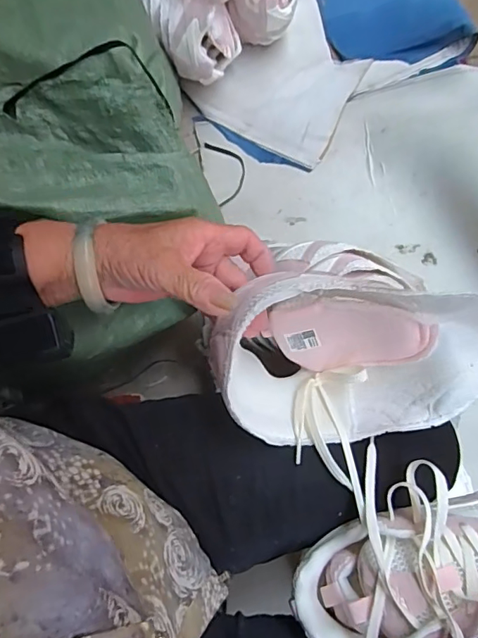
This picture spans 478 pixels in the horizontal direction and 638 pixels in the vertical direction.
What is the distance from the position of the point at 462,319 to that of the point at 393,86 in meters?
0.821

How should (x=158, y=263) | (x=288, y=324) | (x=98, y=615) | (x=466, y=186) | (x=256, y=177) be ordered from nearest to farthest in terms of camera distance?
(x=98, y=615), (x=158, y=263), (x=288, y=324), (x=466, y=186), (x=256, y=177)

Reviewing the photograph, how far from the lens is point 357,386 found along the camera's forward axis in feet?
1.333

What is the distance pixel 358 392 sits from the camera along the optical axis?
407 mm

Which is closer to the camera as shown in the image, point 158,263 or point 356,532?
point 158,263

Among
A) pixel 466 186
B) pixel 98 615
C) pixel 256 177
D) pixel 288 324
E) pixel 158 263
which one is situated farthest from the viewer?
pixel 256 177

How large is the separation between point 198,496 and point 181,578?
66 millimetres

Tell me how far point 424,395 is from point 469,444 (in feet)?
1.402

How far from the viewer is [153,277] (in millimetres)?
323

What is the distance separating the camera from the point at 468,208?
0.811m

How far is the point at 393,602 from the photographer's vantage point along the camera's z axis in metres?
0.336

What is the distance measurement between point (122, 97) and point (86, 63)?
0.061 meters

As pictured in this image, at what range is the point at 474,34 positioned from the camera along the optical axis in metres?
1.015

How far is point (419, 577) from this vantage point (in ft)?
1.106

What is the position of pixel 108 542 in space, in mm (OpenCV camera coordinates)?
(-70, 122, 263)

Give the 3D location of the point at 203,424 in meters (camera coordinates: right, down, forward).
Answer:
(-0.028, 0.089, 0.404)

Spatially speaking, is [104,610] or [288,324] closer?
[104,610]

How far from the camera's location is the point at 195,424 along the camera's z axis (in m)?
0.405

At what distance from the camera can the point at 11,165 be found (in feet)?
2.215

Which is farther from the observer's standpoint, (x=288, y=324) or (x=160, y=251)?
(x=288, y=324)

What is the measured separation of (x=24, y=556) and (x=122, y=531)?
0.367ft

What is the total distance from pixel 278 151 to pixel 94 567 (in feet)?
2.948

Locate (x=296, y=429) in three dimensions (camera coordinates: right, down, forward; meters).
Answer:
(0.047, 0.091, 0.387)
